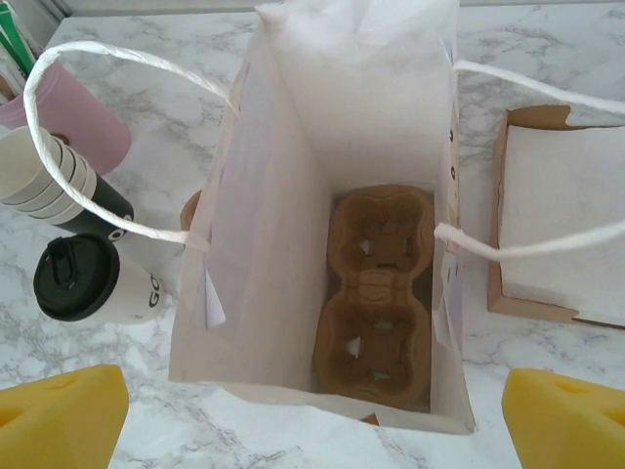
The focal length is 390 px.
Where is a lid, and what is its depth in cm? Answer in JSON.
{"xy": [66, 279], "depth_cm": 36.0}
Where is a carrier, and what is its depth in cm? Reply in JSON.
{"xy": [376, 293], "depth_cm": 36.3}
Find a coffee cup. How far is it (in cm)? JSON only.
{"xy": [123, 290], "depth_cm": 38.5}
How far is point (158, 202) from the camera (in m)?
0.53
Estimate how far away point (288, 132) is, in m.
0.28
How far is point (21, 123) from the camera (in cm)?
46.0
